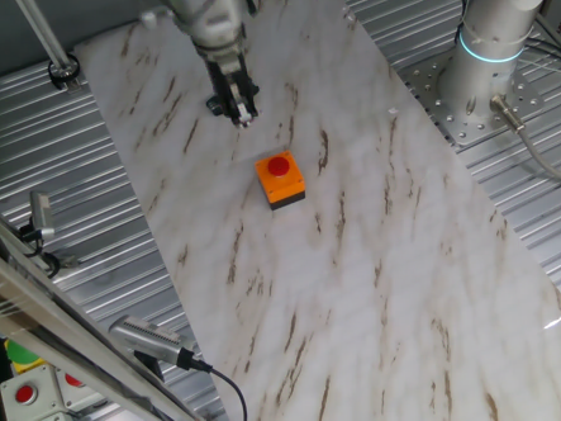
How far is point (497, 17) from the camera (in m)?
1.002
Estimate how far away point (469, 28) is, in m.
1.067
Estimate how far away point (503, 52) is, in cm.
107.2
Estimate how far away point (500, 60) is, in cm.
108.9
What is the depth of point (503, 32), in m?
1.026
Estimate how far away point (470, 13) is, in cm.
104.7
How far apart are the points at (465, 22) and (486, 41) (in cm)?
5.8
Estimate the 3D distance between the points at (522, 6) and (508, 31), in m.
0.056
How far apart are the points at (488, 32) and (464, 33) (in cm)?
6.5
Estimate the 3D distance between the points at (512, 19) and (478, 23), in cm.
6.3
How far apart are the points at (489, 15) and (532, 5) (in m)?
0.072
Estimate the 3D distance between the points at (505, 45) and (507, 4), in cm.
9.8
